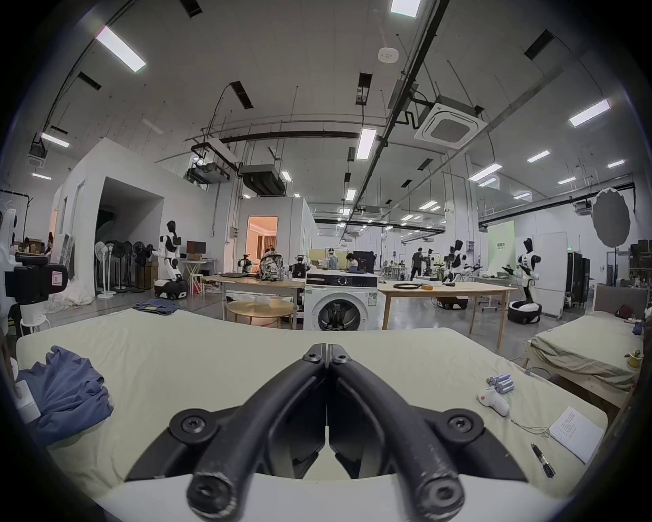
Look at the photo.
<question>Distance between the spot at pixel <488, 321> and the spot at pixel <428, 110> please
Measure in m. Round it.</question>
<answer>Just about 3.8m.</answer>
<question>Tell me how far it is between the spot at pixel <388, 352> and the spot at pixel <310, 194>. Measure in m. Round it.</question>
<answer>It comes to 9.3m.</answer>
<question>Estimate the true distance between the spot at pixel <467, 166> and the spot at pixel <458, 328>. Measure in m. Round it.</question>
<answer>6.5m or so.</answer>
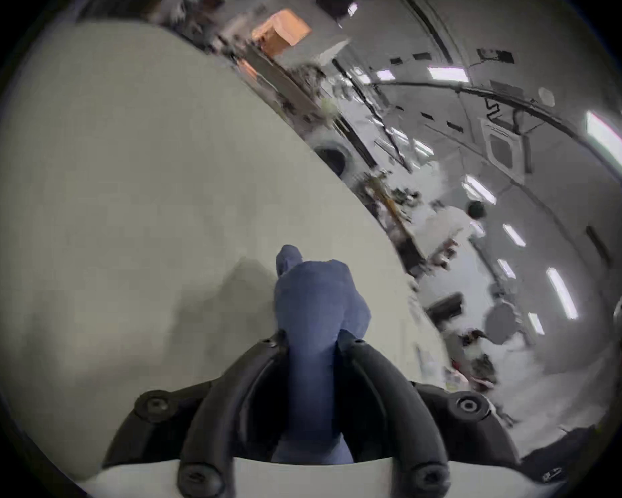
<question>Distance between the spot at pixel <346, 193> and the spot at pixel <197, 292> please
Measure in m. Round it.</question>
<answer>Just about 1.0m.</answer>
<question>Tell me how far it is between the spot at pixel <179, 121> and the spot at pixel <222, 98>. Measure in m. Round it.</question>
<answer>It comes to 0.3m.</answer>
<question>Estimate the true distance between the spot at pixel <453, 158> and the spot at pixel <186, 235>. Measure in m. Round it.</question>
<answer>8.2m or so.</answer>
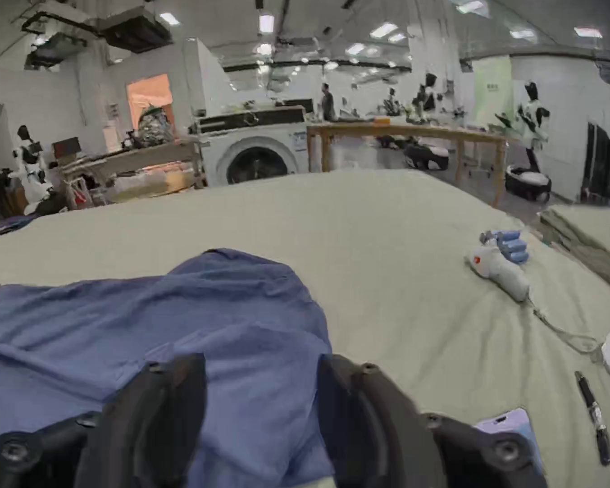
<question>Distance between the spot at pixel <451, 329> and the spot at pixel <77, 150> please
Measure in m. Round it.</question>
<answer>Just about 6.5m.</answer>
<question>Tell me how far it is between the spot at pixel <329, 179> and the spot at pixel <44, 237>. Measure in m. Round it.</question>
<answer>It comes to 1.0m.</answer>
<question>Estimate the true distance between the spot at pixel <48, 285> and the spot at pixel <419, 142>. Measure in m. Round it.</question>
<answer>4.6m or so.</answer>
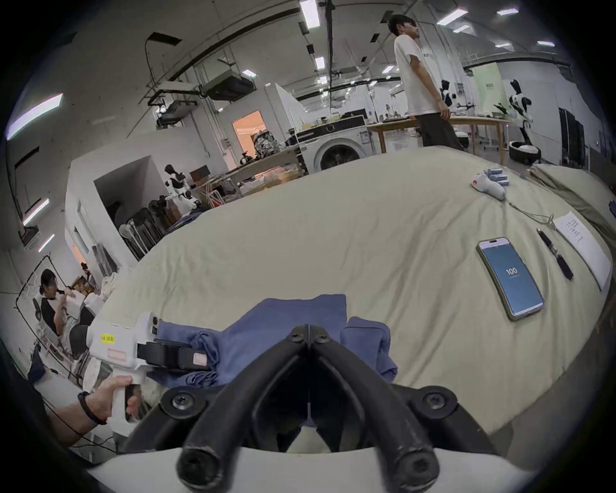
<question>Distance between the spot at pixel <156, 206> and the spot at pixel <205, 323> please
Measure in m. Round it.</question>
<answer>Just about 5.4m.</answer>
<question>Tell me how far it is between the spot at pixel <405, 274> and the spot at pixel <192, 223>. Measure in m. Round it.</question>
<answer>It comes to 1.3m.</answer>
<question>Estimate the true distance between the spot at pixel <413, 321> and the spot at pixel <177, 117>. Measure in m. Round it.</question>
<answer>7.4m or so.</answer>
